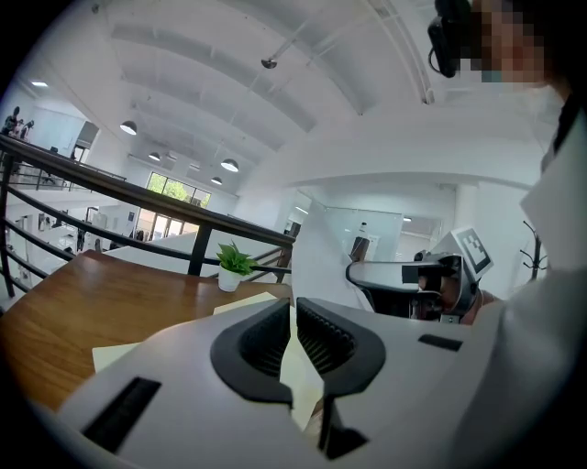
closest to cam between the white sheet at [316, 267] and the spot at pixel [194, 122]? It looks like the white sheet at [316, 267] is nearer.
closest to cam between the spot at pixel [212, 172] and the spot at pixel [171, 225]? It looks like the spot at pixel [171, 225] is nearer.
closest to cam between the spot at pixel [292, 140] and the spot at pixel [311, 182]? It looks like the spot at pixel [311, 182] is nearer.
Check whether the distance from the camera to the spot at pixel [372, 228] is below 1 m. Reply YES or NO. NO
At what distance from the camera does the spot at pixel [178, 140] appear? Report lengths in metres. The depth is 3.51 m.
